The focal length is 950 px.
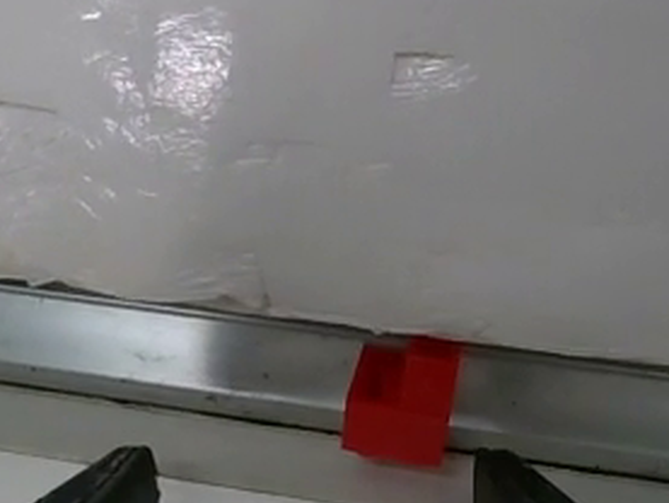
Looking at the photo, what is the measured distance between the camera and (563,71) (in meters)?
0.110

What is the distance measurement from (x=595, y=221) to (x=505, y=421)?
0.050m

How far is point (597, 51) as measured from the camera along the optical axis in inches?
4.27

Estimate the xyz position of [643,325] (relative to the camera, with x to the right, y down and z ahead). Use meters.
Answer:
(0.040, 0.010, 0.122)

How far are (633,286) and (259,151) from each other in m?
0.050

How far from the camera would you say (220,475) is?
0.155 m

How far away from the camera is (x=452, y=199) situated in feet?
0.392

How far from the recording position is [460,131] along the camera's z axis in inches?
4.55

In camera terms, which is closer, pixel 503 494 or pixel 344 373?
pixel 503 494

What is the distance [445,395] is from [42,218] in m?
0.063

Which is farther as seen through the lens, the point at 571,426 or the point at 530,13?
the point at 571,426

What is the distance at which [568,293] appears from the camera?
0.122 m

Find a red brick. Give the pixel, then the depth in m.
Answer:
(399,395), 0.142 m

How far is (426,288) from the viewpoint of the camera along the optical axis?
12.6 centimetres

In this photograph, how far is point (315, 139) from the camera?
120mm

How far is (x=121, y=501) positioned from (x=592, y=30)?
0.085 m

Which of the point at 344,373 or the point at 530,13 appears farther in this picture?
the point at 344,373

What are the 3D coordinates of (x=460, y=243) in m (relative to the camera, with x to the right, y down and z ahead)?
(0.016, -0.001, 0.122)
